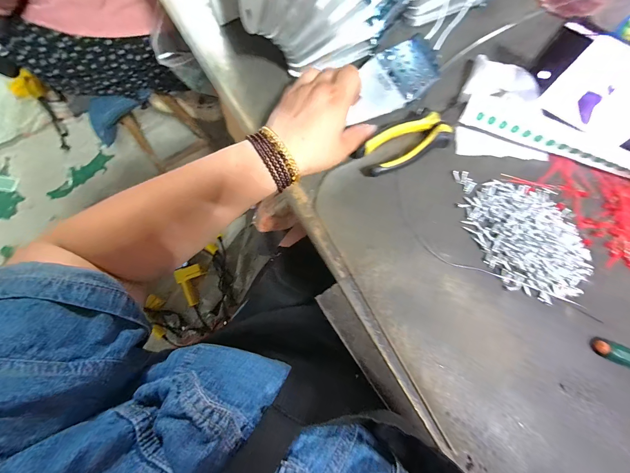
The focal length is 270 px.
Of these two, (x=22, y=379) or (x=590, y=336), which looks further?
(x=590, y=336)

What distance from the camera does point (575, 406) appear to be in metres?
0.251

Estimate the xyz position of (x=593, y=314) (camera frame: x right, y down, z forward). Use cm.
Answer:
(27.9, 7.8, 27.3)

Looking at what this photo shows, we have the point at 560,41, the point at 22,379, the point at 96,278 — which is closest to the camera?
the point at 22,379

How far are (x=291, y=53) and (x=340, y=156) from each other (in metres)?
0.135

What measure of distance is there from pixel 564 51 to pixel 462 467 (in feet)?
1.380

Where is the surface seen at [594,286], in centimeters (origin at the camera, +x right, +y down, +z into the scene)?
(28.7, 5.1, 27.9)

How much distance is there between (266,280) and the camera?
495mm

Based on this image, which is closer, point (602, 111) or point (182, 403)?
point (182, 403)

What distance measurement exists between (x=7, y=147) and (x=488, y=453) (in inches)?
67.95

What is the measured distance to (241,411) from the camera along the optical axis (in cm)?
18.4

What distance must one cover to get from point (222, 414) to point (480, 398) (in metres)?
0.238

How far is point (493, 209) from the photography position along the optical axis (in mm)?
287

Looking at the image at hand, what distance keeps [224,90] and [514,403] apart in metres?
0.453

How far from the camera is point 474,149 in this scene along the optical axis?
1.015 ft

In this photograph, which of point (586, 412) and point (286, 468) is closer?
point (286, 468)

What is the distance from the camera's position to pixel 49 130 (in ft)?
3.636

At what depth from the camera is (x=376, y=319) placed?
27.2cm

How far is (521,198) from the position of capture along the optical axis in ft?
0.950

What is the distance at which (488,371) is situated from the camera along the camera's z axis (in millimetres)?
260

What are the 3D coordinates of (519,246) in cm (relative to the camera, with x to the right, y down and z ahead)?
(21.0, 1.1, 27.9)

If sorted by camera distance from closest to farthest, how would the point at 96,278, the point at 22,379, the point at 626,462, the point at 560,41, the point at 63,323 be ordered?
the point at 22,379, the point at 63,323, the point at 96,278, the point at 626,462, the point at 560,41

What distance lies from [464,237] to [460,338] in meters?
0.102
